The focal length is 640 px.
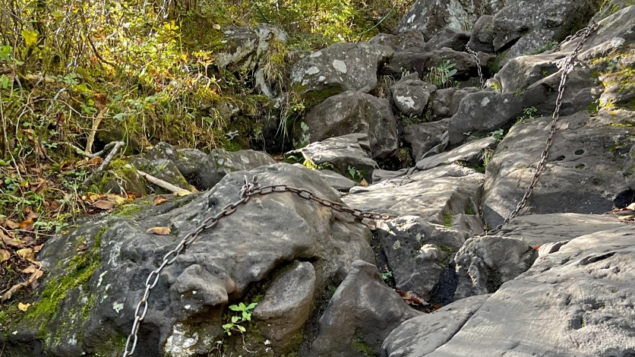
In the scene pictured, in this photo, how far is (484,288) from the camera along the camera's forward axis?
150 inches

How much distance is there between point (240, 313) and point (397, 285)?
3.85ft

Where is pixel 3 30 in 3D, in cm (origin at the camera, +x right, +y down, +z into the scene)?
(-260, -123, 521)

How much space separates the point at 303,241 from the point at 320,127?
15.3ft

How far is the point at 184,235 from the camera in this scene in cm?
390

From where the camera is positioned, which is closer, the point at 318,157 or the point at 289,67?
the point at 318,157

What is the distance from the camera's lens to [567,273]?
10.5 feet

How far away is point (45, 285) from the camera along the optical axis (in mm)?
4018

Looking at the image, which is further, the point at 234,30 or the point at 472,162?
the point at 234,30

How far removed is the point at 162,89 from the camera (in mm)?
6803

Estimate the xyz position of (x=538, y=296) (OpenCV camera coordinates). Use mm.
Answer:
(1042, 557, 3025)

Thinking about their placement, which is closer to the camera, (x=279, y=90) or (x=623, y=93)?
(x=623, y=93)

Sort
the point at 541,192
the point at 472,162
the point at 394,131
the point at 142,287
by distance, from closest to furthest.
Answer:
the point at 142,287 < the point at 541,192 < the point at 472,162 < the point at 394,131

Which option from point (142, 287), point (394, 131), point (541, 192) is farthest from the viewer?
point (394, 131)

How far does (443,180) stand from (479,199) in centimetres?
37

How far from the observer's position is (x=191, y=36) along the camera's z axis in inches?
330

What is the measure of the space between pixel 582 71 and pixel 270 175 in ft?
11.8

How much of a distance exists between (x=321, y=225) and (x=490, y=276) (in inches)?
42.8

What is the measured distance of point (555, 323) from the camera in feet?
9.13

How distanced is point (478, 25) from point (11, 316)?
28.1ft

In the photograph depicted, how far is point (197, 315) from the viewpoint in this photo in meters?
3.39

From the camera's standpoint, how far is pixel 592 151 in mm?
5339

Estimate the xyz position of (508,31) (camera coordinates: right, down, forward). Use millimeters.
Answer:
(2886, -2222, 9725)
